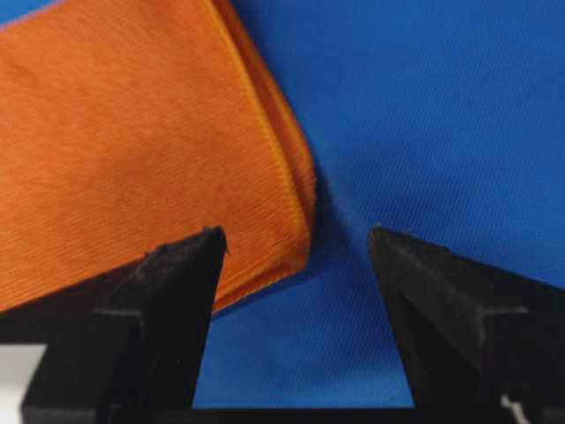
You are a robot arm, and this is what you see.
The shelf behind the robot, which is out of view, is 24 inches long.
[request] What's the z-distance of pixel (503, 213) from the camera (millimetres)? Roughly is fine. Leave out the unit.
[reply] 205
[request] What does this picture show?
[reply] A folded orange cloth lies on a blue surface, with the two dark fingers of a gripper reaching in from the bottom of the view.
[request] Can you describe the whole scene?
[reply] An orange piece of fabric, folded over in layers, rests on a blue surface and fills much of the left side. Two black gripper fingers are open at the bottom, on either side of one of its corners. A bit of something pale shows at the lower left edge.
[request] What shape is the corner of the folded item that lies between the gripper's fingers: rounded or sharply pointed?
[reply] The corner is rounded.
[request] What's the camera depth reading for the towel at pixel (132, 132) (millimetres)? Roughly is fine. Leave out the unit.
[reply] 224
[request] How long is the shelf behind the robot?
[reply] 24 inches
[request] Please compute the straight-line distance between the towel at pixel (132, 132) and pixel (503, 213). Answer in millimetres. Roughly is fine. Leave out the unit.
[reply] 142
